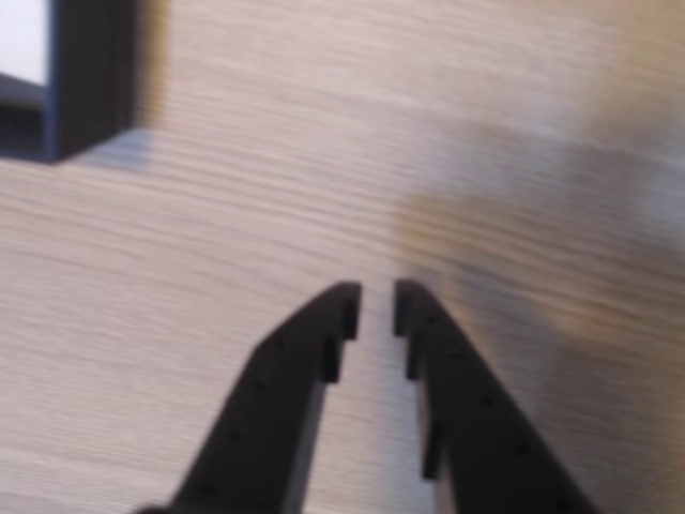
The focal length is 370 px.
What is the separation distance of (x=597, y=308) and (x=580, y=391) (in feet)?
0.13

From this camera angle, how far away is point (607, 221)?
0.17m

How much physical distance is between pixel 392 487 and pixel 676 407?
0.448 ft

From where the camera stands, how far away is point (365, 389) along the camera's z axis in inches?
7.30

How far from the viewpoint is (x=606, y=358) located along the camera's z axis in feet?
0.55

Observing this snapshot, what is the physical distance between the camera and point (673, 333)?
6.46 inches

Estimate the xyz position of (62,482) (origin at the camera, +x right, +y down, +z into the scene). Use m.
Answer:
(-0.158, 0.126, 0.208)

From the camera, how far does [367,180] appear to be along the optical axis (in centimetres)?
17.2

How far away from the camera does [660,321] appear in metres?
0.16

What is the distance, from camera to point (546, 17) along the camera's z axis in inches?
6.27

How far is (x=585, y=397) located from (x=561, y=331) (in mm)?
33

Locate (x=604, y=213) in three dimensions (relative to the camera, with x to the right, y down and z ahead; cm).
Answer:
(11.7, -2.1, 16.5)

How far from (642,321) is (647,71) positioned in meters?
0.11

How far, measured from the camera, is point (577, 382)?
0.559 feet

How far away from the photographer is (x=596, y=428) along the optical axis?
17.0 cm

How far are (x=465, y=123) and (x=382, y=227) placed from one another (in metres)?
0.06

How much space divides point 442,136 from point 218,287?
0.13m

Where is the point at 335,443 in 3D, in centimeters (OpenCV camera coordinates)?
(-0.3, 9.2, 19.0)
